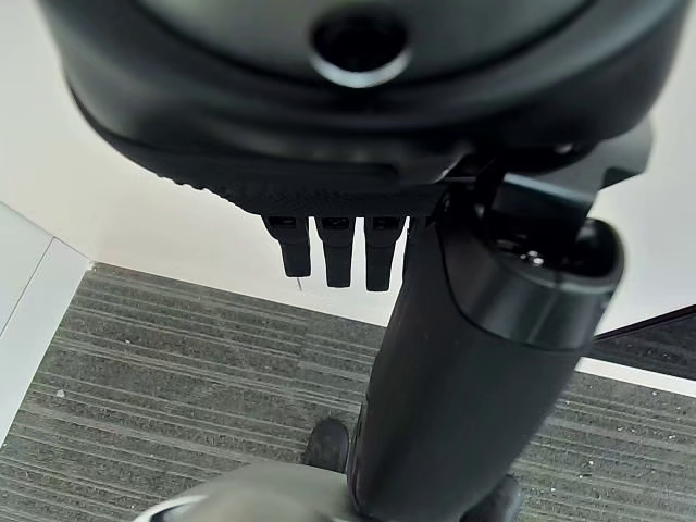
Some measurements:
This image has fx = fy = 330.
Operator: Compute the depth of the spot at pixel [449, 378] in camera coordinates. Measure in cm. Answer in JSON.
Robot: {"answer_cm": 6.2}
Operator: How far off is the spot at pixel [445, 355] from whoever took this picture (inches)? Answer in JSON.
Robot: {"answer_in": 2.4}
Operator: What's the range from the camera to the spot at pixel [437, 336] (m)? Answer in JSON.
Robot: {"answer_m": 0.061}
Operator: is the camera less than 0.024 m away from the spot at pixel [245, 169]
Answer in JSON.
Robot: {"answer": false}
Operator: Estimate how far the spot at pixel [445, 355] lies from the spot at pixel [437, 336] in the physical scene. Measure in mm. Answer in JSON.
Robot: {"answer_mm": 4}
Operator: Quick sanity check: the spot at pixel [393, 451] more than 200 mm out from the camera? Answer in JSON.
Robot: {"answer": false}
